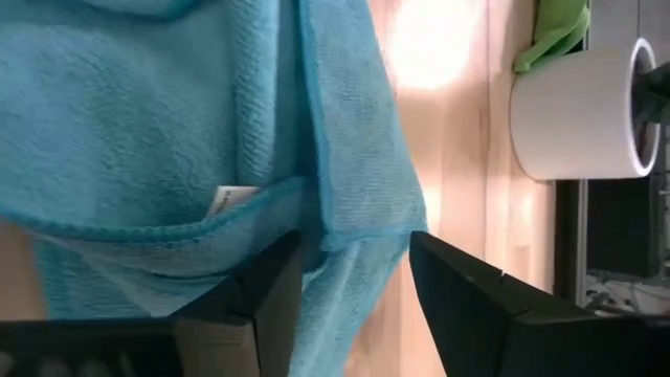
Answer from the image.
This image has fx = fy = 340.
Q1. Does the white pot @ (573,140) have to move farther from or closer to the camera to get to the small white tag?
A1. Closer

Q2. Alignment check: must the white pot @ (573,140) move left or right in the picture to be in line with the fixed gripper?
A2. Left

Q3. which way does the white pot @ (573,140) need to move to get to the small white tag? left or right?
A3. Left

Q4. In the picture, is the green towel @ (568,19) further left or further right than the small white tag?
A4. Right

Q5. Say whether the green towel @ (568,19) appears up or down from the white pot @ (573,140) in the image.
A5. Up

Q6. To drag the small white tag across to the green towel @ (568,19), does it go up or down in the image?
A6. Up

